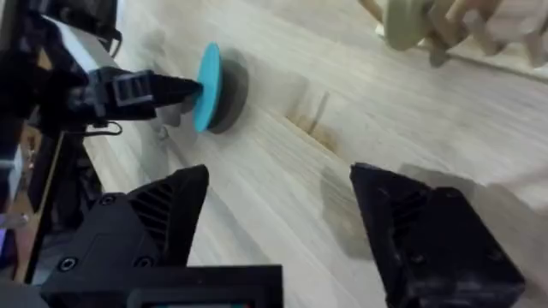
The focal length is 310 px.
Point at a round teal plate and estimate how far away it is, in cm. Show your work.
Position in the image: (210, 75)
Edge pixels: (204, 130), (213, 43)
Size in the image = √((213 - 204)² + (130 - 43)²) = 87 px
Real size ≈ 10.8 cm
Distance = focal length · real size / size in the image = 310 · 10.8 / 87 = 38.5 cm
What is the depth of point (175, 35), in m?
0.51
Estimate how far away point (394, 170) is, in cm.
25.3
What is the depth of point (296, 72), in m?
0.33
